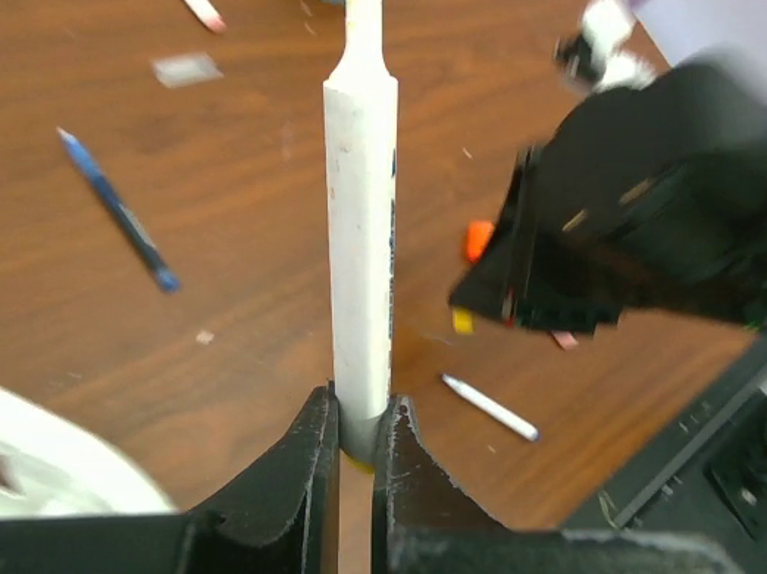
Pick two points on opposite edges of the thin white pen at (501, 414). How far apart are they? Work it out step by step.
Physical size: about 8.5 cm
Endpoints: (441, 376), (538, 437)
Size in the image = sqrt((538 - 441)^2 + (437 - 376)^2) = 115 px
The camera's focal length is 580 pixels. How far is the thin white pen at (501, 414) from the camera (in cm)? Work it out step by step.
Distance = focal length * physical size / size in the image = 580 * 8.5 / 115 = 42.9 cm
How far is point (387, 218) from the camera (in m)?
0.104
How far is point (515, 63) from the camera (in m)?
0.567
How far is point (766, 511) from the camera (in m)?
0.480
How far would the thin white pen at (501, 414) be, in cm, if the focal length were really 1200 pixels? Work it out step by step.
Distance = focal length * physical size / size in the image = 1200 * 8.5 / 115 = 88.7 cm
